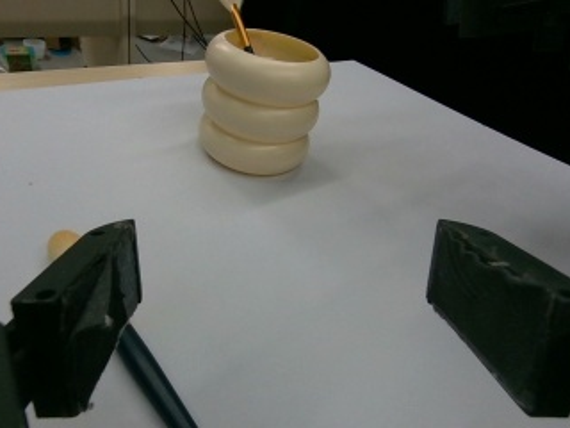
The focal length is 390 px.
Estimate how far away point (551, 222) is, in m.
0.370
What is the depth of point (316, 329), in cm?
23.0
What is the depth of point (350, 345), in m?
0.226
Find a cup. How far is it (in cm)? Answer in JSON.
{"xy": [264, 88], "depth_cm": 28.4}
